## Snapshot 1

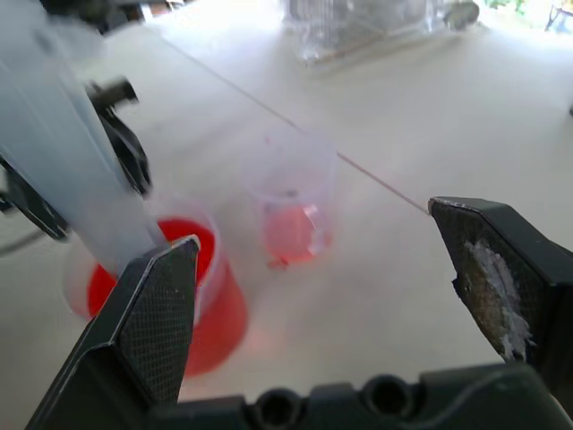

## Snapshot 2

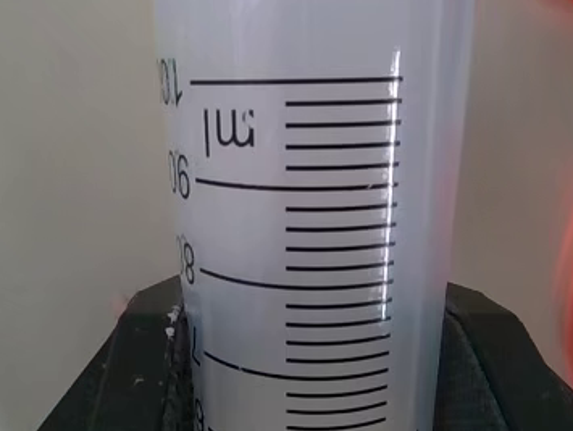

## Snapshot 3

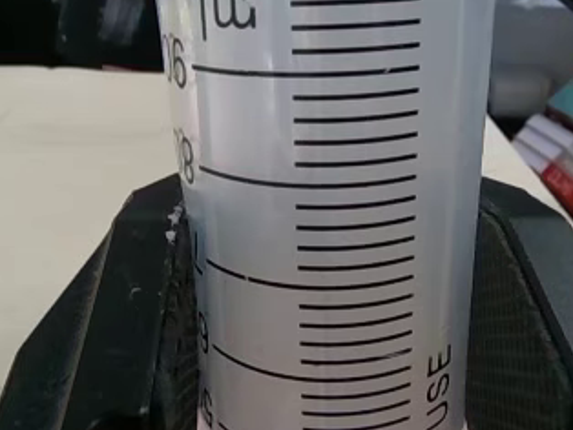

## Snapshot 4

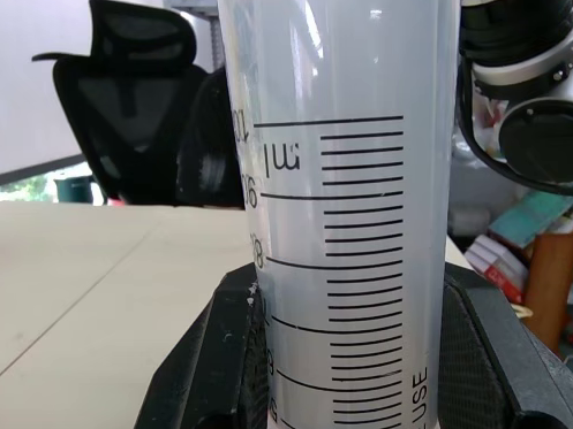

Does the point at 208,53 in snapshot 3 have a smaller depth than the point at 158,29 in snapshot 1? yes
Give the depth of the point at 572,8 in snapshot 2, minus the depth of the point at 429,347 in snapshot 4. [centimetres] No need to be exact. 7 centimetres
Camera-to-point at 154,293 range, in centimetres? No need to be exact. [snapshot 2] 8 centimetres
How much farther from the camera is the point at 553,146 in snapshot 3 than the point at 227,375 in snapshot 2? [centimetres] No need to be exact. 136 centimetres
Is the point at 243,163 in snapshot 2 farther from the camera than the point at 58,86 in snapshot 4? no
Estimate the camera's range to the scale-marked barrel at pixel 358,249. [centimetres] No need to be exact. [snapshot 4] 7 centimetres
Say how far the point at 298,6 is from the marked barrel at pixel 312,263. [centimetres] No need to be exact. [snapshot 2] 3 centimetres
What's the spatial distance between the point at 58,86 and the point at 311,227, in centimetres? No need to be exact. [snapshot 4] 105 centimetres
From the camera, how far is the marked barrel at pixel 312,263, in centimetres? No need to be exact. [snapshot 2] 7 centimetres
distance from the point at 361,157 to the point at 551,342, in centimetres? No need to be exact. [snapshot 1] 32 centimetres
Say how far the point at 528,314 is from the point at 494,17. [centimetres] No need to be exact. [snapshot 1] 64 centimetres
